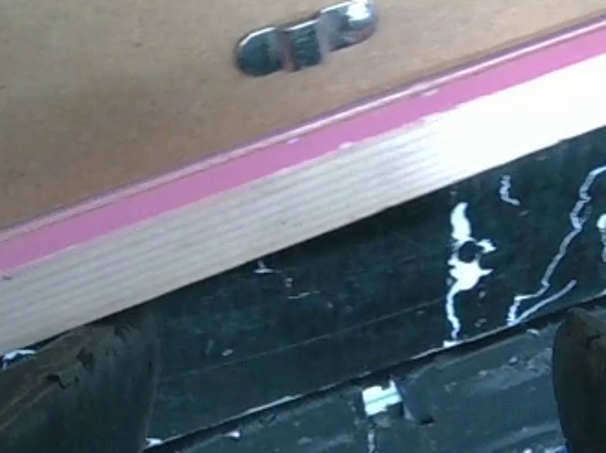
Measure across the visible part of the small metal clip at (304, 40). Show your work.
True size: about 2.3 cm
Endpoints: (237, 63), (376, 18)
Apparent size = sqrt((376 - 237)^2 + (63 - 18)^2) = 146 px
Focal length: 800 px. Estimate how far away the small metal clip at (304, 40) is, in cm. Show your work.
Distance = focal length * true size / apparent size = 800 * 2.3 / 146 = 12.6 cm
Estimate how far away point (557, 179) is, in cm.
18.0
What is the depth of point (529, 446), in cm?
24.6
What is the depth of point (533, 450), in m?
0.247
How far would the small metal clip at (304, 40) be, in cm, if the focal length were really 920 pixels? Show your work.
Distance = focal length * true size / apparent size = 920 * 2.3 / 146 = 14.5 cm
